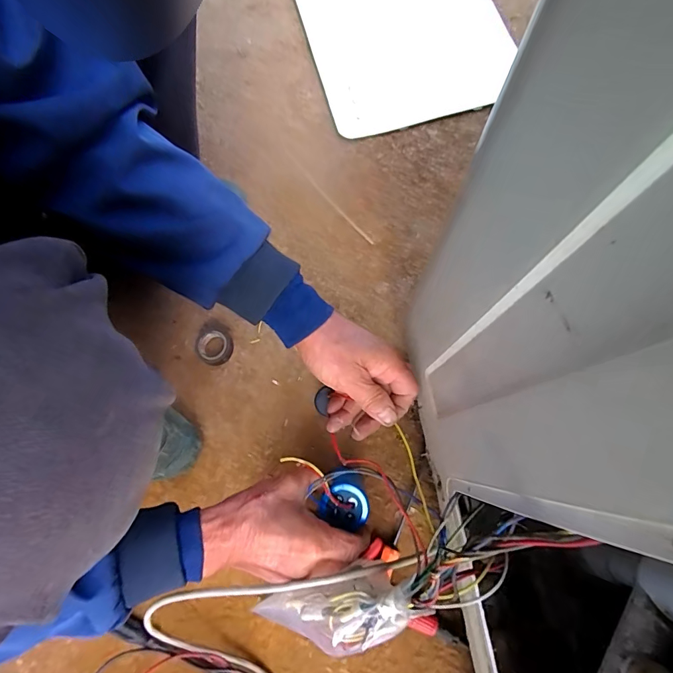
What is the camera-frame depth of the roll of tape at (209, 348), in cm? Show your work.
Edges: (195, 348), (234, 348)
Physical span across the view ≈ 5.0 cm
Span in the image = 234 − 195 = 39 px
Focal length ≈ 410 px
Distance = focal length × physical span / span in the image = 410 × 5.0 / 39 = 52.6 cm
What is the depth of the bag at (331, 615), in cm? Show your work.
Edges: (258, 615), (399, 585)
Physical span across the view ≈ 12.3 cm
Span in the image = √((399 − 258)² + (615 − 585)²) = 144 px
Distance = focal length × physical span / span in the image = 410 × 12.3 / 144 = 35.0 cm
